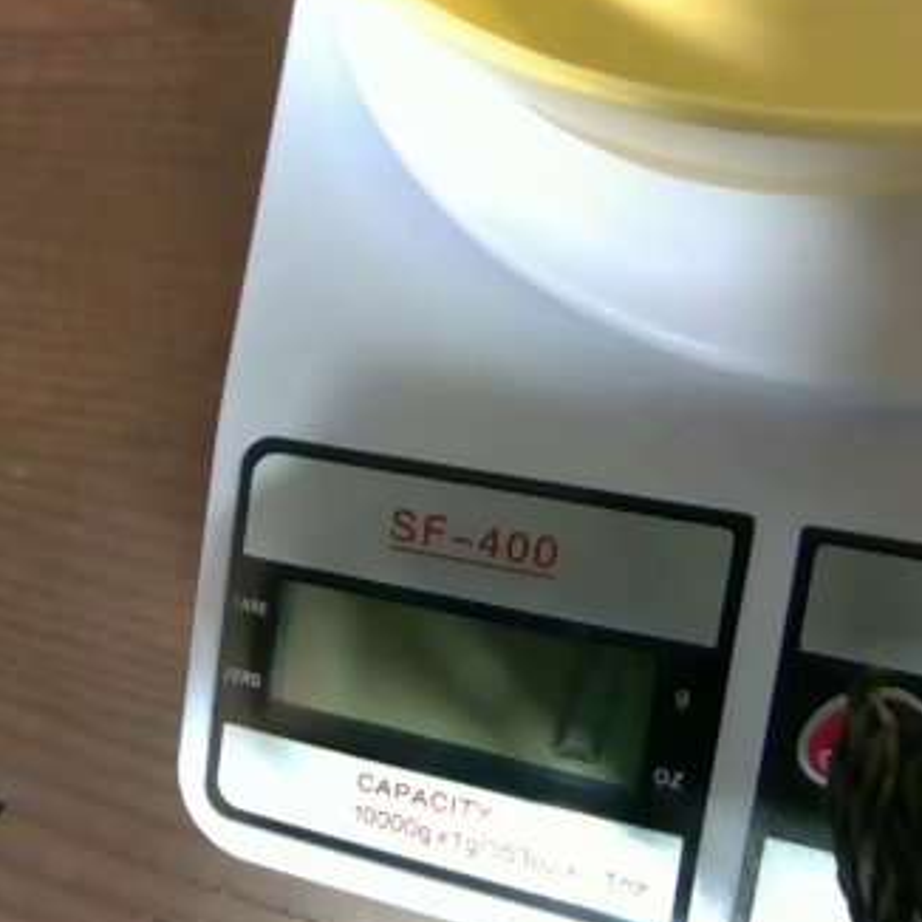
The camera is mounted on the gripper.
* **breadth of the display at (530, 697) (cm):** 1.7
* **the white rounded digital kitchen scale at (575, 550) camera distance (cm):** 11.8
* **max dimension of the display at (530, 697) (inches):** 2.0
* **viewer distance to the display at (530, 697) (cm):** 12.1
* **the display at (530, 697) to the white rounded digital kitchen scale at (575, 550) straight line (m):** 0.020
